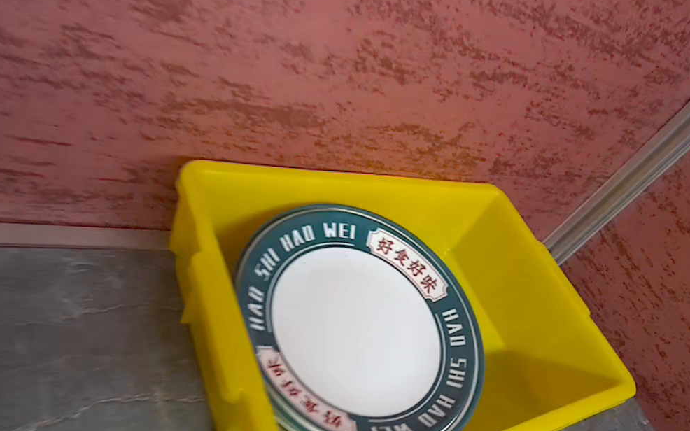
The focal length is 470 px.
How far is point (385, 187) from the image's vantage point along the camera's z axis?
0.444 m

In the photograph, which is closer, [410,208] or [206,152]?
[206,152]

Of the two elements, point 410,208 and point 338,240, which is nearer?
point 338,240

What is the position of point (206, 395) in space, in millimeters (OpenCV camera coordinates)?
(-103, 126, 338)

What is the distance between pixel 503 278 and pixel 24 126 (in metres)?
0.459

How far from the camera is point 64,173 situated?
1.204 ft

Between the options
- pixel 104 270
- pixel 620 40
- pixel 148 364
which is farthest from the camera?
pixel 620 40

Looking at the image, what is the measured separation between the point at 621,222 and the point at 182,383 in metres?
0.644

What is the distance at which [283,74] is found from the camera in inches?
14.60

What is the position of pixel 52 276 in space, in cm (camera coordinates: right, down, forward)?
(-21.7, 4.4, 34.7)

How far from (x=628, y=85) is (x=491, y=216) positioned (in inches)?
7.80

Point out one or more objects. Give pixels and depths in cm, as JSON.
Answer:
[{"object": "top plate", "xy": [355, 322], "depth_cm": 35.6}]

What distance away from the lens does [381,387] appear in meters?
0.324

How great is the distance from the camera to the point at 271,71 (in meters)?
0.366

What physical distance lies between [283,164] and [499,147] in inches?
9.68

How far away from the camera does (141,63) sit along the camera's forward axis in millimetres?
330

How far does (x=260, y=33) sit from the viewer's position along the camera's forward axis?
0.343 m

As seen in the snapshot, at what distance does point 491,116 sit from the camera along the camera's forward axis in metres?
0.488
